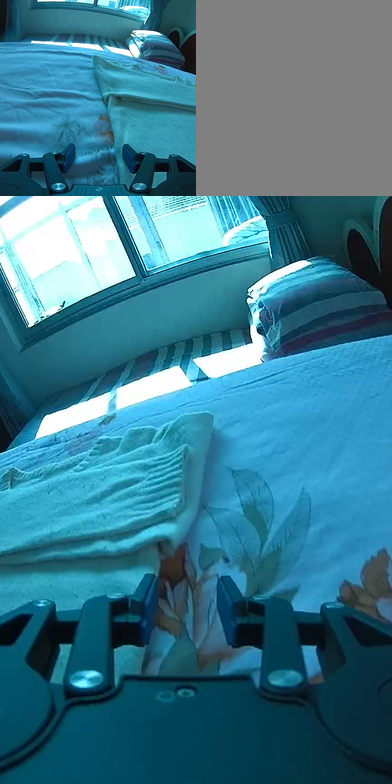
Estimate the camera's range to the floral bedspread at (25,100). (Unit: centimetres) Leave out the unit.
20.2

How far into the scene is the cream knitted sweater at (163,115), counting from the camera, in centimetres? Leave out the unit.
23.4

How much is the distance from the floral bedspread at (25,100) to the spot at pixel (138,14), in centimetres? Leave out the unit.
210.5

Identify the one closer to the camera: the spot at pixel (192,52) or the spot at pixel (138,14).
spot at pixel (192,52)

